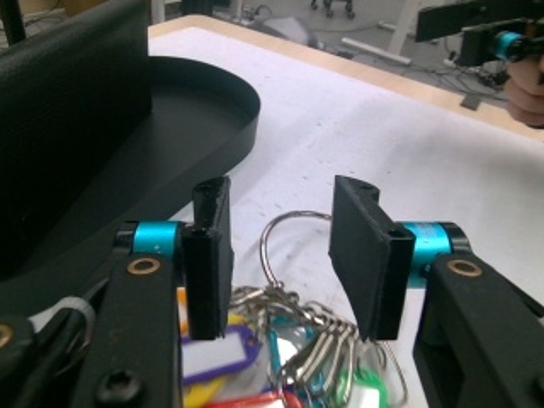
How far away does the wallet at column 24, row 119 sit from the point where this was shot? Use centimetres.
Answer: 16.6
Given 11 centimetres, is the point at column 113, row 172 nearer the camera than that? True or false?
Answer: False.
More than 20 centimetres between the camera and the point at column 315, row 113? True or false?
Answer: True.
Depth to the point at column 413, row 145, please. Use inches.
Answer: 13.8
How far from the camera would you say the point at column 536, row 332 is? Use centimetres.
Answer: 5.6
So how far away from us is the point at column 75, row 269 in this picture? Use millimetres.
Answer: 173
